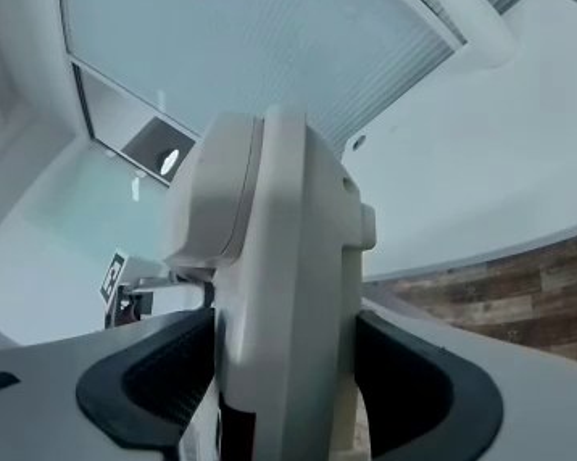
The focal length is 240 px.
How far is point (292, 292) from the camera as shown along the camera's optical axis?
8.0 centimetres

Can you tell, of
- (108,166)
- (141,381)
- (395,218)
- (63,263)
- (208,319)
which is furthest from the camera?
(108,166)

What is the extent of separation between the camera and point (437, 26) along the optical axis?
0.46 m

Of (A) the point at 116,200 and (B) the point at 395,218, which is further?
(A) the point at 116,200

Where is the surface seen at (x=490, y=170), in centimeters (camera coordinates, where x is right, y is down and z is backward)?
(29.1, -7.6, -28.3)

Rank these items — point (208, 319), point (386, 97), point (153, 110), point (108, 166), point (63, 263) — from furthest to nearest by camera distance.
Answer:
point (108, 166), point (63, 263), point (153, 110), point (386, 97), point (208, 319)

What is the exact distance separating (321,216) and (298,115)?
0.04 meters

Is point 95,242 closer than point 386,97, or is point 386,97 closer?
point 386,97

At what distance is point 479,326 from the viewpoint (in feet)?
2.58

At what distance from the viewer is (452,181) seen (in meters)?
0.35

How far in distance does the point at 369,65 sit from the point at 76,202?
2.11 meters

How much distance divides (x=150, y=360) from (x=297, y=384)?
0.157 feet

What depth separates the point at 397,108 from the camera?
2.039 ft

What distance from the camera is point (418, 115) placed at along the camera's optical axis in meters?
0.51

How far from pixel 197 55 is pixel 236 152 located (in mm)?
992

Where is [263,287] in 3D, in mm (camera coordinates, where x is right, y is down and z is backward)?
(-8, 19, -80)

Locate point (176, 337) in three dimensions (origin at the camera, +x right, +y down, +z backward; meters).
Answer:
(-0.039, 0.039, -0.081)

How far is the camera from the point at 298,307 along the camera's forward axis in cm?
8.1

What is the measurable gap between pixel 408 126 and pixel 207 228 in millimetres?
609

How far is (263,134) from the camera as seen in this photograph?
0.296 feet

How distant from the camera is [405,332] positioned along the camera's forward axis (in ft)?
0.27

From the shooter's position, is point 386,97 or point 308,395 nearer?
point 308,395

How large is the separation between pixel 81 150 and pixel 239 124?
92.09 inches
